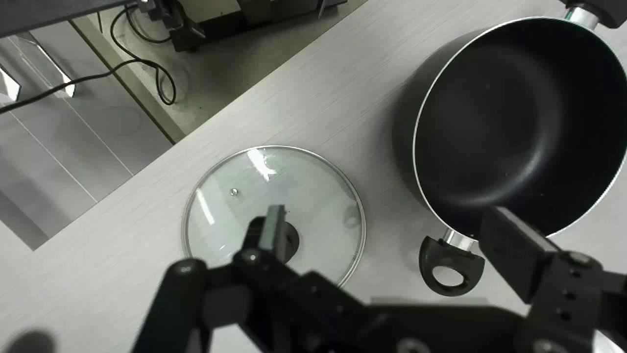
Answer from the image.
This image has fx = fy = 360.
- the black pot @ (407, 133)/the spot at pixel (501, 188) farther from lens: spot at pixel (501, 188)
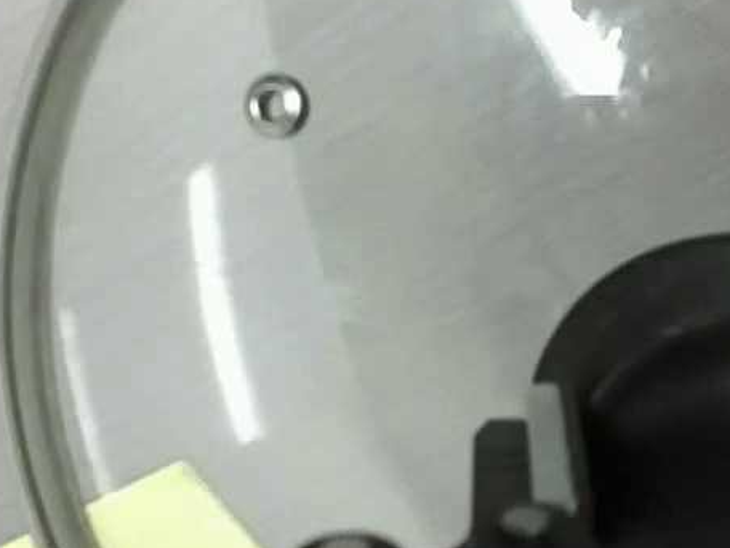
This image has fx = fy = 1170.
- the spot at pixel (661, 306)/the spot at pixel (12, 204) farther from lens: spot at pixel (12, 204)
